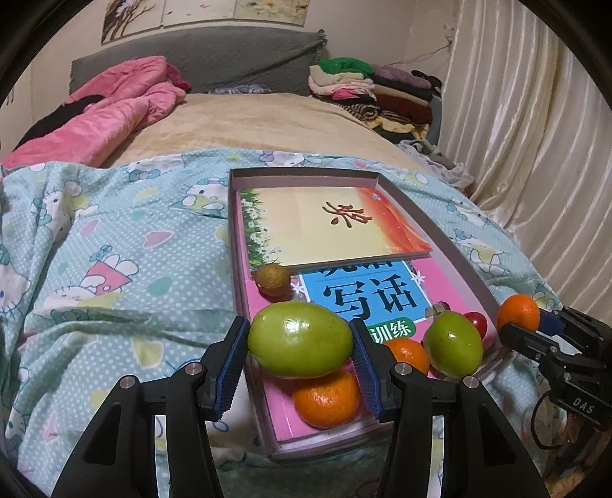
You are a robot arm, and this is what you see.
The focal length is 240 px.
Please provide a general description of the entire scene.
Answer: A gripper holds a green fruit over a shallow tray containing several other fruits and printed items, while a second black gripper at the right holds an orange fruit. The tray rests on a blue cartoon-print cover on a bed. A pink blanket, a stack of folded textiles and a pale curtain are visible in the background.
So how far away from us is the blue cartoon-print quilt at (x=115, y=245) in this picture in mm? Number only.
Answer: 181
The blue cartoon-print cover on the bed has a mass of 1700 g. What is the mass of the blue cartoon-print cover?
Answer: 1700 g
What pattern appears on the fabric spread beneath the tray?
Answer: Cartoon characters, hearts and white dots
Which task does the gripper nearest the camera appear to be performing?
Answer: Grasping a green fruit
